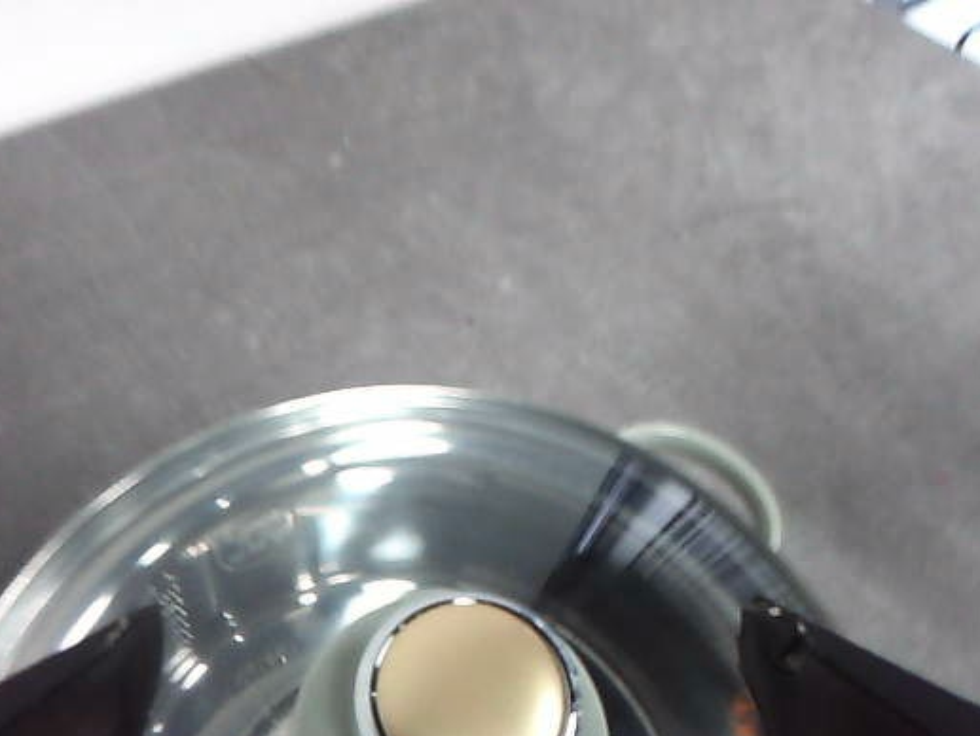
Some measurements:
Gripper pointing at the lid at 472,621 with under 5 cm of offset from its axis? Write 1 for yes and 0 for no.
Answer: 1
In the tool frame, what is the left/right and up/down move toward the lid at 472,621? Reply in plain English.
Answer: The alignment correction needed for the lid at 472,621 in gripper coordinates is 0.4 cm to the right and 2.7 cm down.
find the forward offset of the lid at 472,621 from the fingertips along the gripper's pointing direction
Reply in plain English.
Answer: Ignoring sideways offset, the lid at 472,621 is ahead of the fingertips along the tool axis by 4.8 cm.
